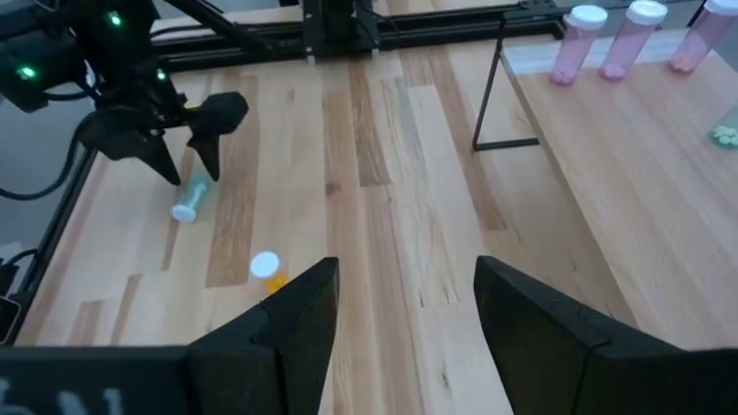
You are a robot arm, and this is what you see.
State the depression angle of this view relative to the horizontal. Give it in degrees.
55°
